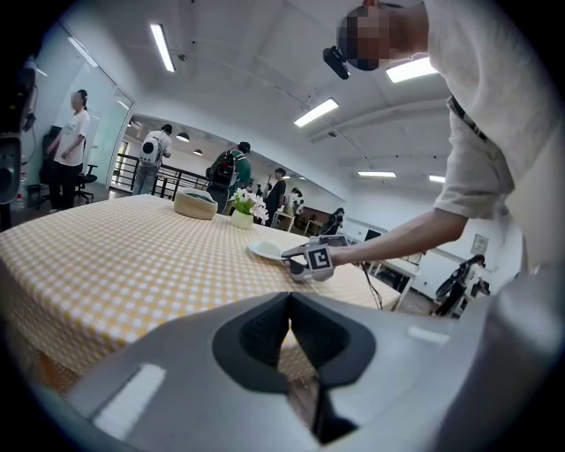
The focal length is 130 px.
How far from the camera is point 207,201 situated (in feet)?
1.717

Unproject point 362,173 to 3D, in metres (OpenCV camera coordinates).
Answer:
(2.346, -1.628, 3.605)

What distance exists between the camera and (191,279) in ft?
0.635

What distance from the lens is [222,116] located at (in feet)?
8.894

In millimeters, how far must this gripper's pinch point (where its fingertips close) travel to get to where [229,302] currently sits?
139

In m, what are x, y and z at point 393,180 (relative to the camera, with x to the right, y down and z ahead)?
(3.772, -1.618, 3.805)

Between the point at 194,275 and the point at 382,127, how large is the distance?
392.6 cm

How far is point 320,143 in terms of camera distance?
398.1 cm

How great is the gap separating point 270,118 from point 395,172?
4.249 meters

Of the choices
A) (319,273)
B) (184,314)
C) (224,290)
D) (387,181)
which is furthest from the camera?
(387,181)

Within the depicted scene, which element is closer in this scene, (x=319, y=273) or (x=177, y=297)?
(x=177, y=297)

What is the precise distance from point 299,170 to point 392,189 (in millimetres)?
3396

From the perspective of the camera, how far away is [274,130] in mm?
3393

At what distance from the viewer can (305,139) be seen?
384.9 centimetres

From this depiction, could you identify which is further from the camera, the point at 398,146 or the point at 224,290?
the point at 398,146

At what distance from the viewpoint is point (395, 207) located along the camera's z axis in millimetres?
3785

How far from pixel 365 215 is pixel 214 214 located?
525.9 cm

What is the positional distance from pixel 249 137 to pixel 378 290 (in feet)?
13.395

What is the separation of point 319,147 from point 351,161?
1.264 meters

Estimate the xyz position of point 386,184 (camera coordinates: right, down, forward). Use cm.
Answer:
(371.2, -157.4, 413.3)

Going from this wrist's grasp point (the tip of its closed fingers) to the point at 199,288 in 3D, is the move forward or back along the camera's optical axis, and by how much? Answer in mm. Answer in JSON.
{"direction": "forward", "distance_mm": 75}

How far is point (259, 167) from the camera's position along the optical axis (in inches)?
207.55

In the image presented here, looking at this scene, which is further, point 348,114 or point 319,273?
point 348,114

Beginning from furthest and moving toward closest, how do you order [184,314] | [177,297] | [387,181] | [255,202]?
[387,181] → [255,202] → [177,297] → [184,314]

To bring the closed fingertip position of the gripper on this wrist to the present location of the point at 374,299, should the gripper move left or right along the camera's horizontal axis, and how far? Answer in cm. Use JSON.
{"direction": "right", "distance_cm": 28.2}

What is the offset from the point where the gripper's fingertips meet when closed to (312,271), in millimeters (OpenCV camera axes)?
(54, 48, 180)

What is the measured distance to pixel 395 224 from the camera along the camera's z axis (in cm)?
373.0
